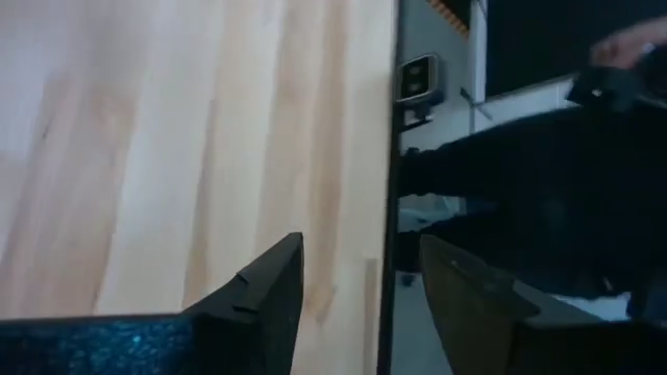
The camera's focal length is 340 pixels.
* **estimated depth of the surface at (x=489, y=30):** 237.3 centimetres
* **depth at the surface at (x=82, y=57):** 19.0 centimetres
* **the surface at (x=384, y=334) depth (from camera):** 33.3 centimetres
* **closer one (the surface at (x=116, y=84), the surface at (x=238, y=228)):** The surface at (x=116, y=84)
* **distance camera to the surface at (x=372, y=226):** 33.4 centimetres
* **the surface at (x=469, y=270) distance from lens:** 7.9 centimetres
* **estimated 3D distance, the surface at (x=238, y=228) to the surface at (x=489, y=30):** 268.7 centimetres
